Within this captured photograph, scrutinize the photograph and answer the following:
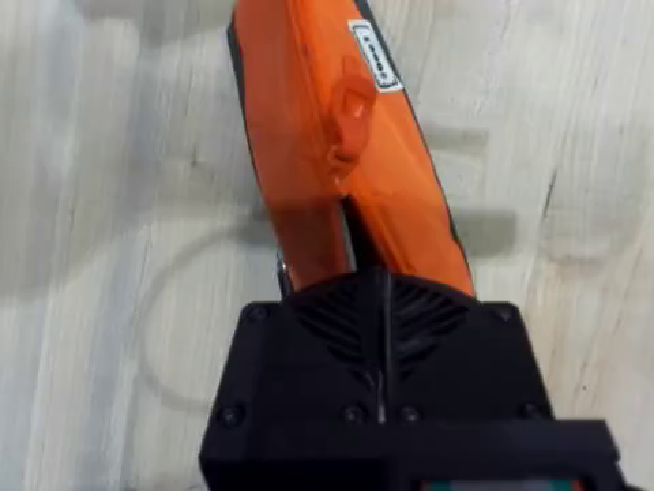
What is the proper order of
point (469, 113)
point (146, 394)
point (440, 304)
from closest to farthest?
point (440, 304) < point (469, 113) < point (146, 394)

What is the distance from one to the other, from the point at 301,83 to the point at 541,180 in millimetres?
166

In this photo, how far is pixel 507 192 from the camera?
11.54 inches

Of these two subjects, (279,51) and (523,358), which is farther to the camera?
(279,51)

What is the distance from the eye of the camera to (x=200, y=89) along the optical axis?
293 mm

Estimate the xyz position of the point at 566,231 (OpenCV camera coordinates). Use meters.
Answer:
(0.147, -0.009, 0.295)

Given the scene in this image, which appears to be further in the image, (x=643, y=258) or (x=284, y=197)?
(x=643, y=258)

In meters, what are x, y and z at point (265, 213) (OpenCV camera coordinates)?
(-0.036, -0.019, 0.301)

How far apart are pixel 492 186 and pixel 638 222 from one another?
3.77 inches

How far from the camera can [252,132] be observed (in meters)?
0.252

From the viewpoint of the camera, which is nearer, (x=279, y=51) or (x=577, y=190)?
(x=279, y=51)

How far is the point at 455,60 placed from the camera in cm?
28.4

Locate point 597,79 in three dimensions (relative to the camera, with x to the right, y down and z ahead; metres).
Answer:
(0.161, -0.099, 0.282)

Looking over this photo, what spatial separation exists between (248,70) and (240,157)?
6.2cm

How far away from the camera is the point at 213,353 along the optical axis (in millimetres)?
314

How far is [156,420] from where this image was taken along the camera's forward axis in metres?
0.321

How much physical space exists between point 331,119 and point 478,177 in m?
0.130

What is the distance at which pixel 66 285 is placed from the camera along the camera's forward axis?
31.2cm

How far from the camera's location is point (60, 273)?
0.311 m

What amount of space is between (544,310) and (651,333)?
73 mm

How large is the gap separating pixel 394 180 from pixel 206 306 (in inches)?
6.02

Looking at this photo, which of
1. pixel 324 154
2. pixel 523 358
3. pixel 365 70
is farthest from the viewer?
pixel 365 70

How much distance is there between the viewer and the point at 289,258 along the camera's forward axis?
9.42 inches
